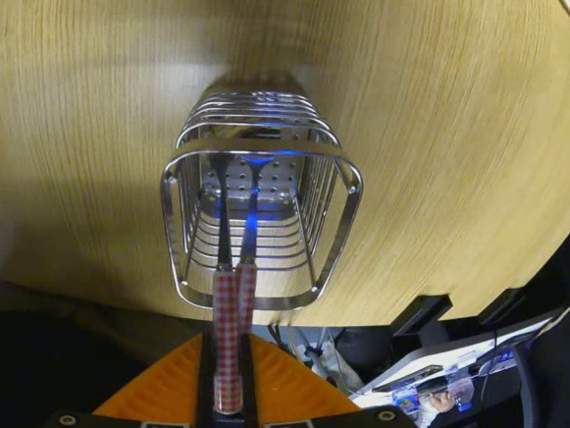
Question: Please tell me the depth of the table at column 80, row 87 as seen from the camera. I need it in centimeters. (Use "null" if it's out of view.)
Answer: 16.7 centimeters

